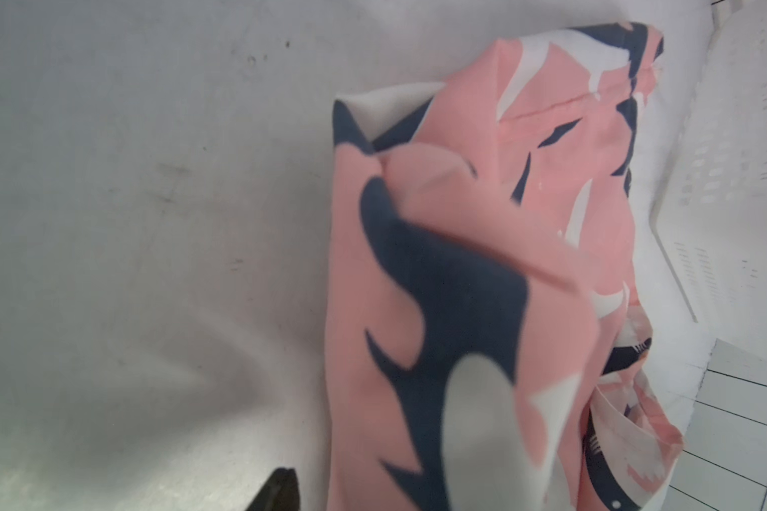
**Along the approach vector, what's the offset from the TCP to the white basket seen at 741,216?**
The forward distance from the fingertips along the tool axis to the white basket seen at 741,216 is 15.9 cm.

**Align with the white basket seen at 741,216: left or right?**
With respect to the fingers, the white basket seen at 741,216 is located on the right.

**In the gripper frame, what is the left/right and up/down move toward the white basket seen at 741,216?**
The in-plane displacement from the gripper axis to the white basket seen at 741,216 amounts to 26.0 cm right and 2.5 cm up.

